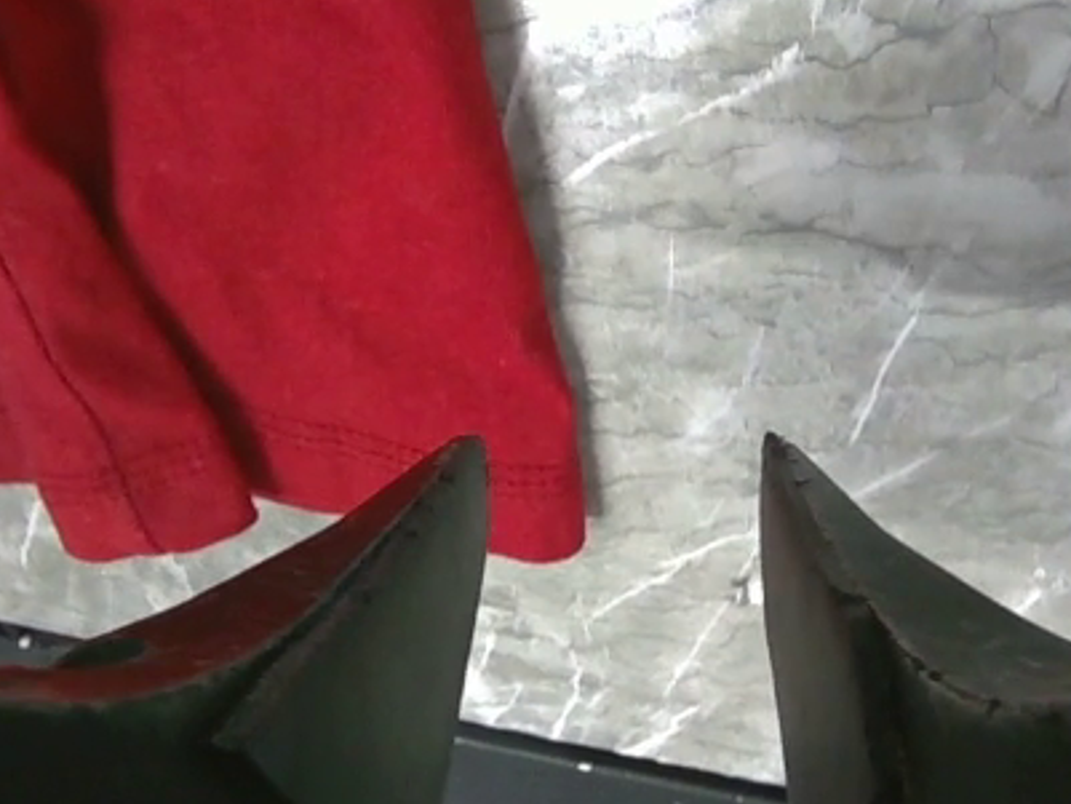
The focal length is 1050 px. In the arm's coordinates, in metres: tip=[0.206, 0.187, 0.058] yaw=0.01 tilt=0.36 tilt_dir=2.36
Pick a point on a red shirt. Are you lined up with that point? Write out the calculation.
Red shirt: at (76, 102)
Spot straight below the gripper: (698, 289)
Gap right in the picture ≈ -0.107 m
Gap up in the picture ≈ 0.031 m
Picture right, in the arm's axes = (cos(yaw), sin(yaw)) = (cos(0.01), sin(0.01)) = (1.000, 0.010)
Picture up, in the arm's axes = (-sin(yaw), cos(yaw)) = (-0.010, 1.000)
Move = gap right × picture right + gap up × picture up = -0.107 × (1.000, 0.010) + 0.031 × (-0.010, 1.000) = (-0.107, 0.030) m
New position = tip + move = (0.206, 0.187) + (-0.107, 0.030) = (0.099, 0.217) m
Length of the move = √((-0.107)² + 0.030²) = 0.111 m
Lined up (within 0.02 m)? 0.111 ≥ 0.02, so no
